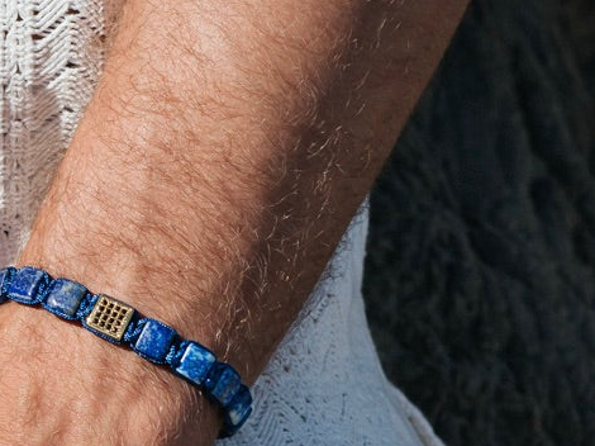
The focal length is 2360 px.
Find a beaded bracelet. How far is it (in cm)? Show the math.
Position in the image: (127, 333)
Opposite edges: (0, 270), (252, 398)
Apparent size = √((252 - 0)² + (398 - 270)²) = 283 px
True size ≈ 6.6 cm
Distance from the camera = focal length · true size / apparent size = 2360 · 6.6 / 283 = 55.0 cm
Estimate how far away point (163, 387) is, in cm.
55.2
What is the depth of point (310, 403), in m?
0.61
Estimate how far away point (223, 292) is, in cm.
55.7
